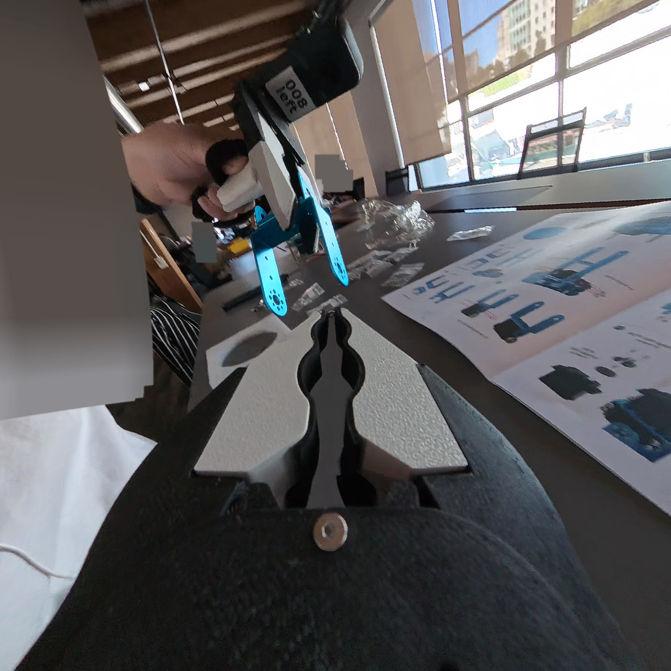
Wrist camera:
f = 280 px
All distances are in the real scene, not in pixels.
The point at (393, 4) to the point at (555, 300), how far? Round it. 18 feet
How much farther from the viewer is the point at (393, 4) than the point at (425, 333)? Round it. 11 feet
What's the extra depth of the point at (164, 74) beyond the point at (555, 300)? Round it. 12 feet
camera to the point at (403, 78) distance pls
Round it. 14 feet
